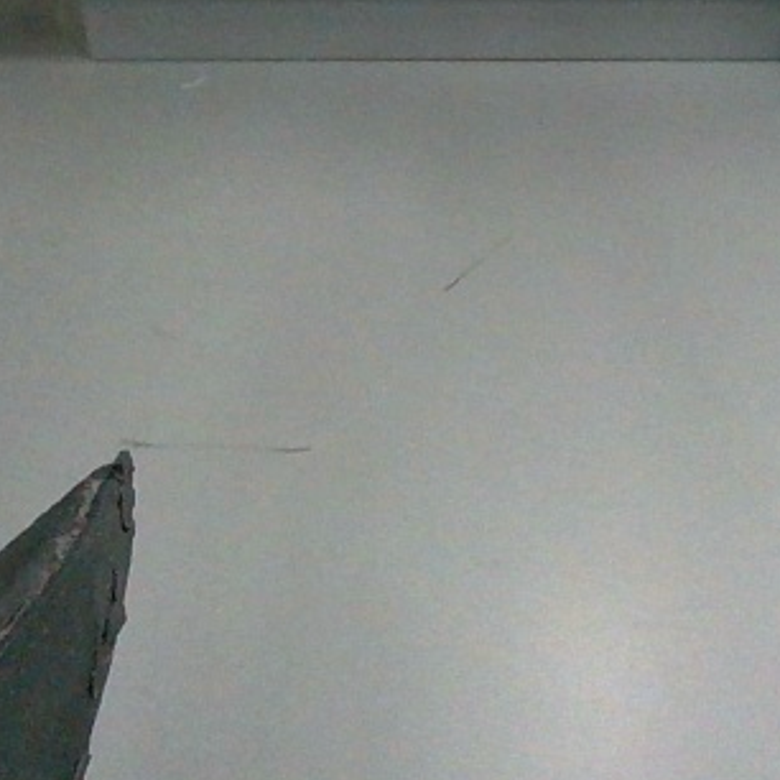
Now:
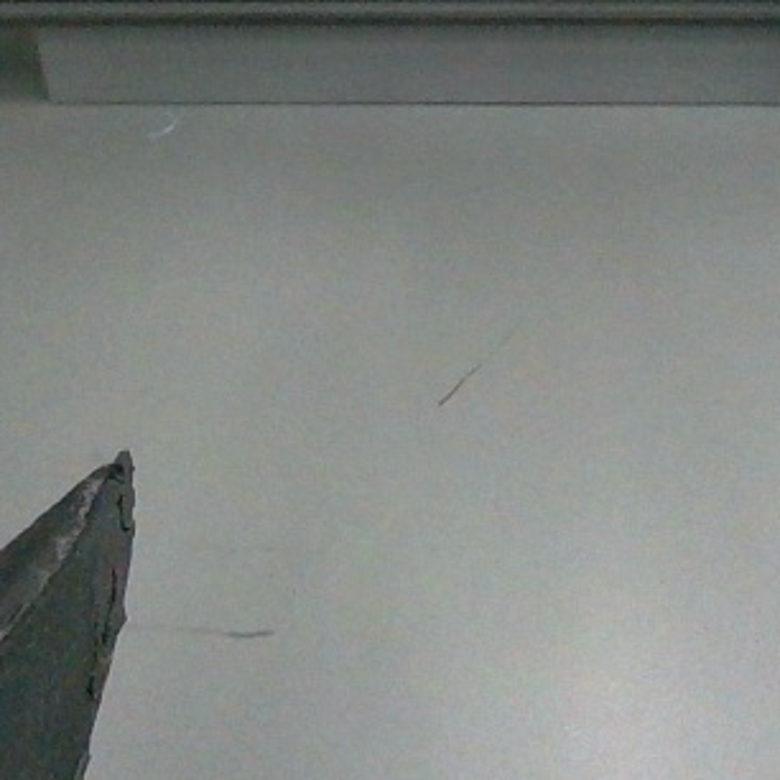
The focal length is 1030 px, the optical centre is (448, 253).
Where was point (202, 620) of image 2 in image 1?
[221, 508]
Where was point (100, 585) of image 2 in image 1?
on the gripper
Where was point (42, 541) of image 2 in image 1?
on the gripper
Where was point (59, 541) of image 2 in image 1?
on the gripper
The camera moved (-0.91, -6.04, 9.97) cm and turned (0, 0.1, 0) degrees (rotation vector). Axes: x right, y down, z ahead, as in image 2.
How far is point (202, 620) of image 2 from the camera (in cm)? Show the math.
Match in image 1: (221, 508)
Lens distortion: small
Corrected for the turn = (221, 508) rotated by (0, -0.1, 0) degrees = (219, 508)
Parallax in y = 508 - 620 = -112 px
Pixels from centre = 508 - 253 = 255 px
Depth = (focal length * move down - pixels from centre * move ahead) / parallax = (1030 * (-6.04) - 255 * 9.97) / (-112) = (-6221.2 - 2542.35) / (-112) = -8763.55 / (-112) = 78.2 cm
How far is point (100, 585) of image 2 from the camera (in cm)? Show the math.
Match in image 1: it moves with the camera, so can't triangulate
Depth by eye ~ 9.1 cm
